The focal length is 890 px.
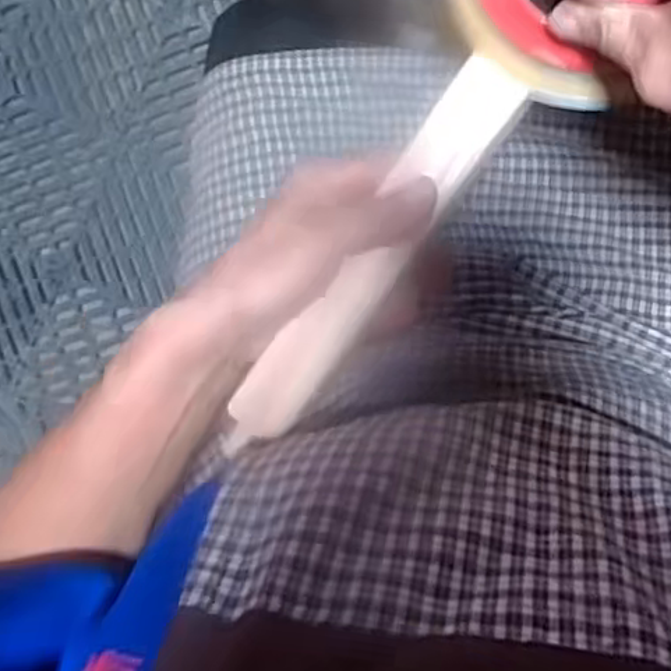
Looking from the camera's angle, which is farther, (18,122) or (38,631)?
(18,122)

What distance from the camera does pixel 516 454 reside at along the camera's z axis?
34.0 centimetres

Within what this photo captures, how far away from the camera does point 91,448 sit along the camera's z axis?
387 millimetres

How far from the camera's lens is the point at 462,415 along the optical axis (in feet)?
1.17

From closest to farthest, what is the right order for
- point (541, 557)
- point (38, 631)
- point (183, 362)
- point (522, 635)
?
point (522, 635), point (541, 557), point (38, 631), point (183, 362)

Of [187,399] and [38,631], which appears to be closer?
[38,631]

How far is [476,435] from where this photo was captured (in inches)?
13.55

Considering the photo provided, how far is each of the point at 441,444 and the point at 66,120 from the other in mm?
1067

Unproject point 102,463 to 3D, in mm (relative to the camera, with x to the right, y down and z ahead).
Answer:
(-98, 53, 387)

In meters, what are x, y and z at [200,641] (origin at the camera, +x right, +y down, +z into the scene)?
(-0.039, 0.089, 0.272)

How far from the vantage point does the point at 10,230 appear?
1.29 metres

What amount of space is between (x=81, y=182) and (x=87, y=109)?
103mm

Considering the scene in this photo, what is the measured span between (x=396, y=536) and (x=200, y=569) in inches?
2.53

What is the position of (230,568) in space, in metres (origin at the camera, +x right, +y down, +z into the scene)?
(-0.034, 0.075, 0.298)

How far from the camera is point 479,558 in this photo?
293 mm

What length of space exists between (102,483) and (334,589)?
0.14 meters

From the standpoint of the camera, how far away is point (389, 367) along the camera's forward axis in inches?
17.89

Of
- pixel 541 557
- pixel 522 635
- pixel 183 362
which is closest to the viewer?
pixel 522 635

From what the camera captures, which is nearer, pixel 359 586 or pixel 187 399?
pixel 359 586

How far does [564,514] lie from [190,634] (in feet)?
0.42

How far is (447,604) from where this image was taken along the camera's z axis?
10.98 inches

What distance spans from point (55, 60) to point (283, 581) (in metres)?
1.13

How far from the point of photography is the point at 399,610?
0.28 meters
